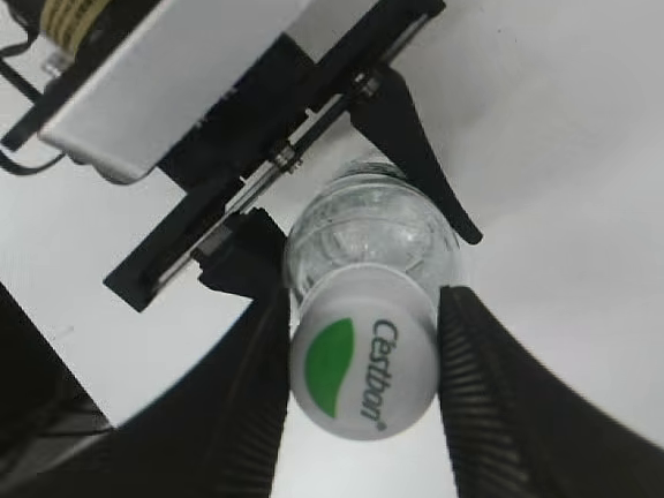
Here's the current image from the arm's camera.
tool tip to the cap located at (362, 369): 0.01 m.
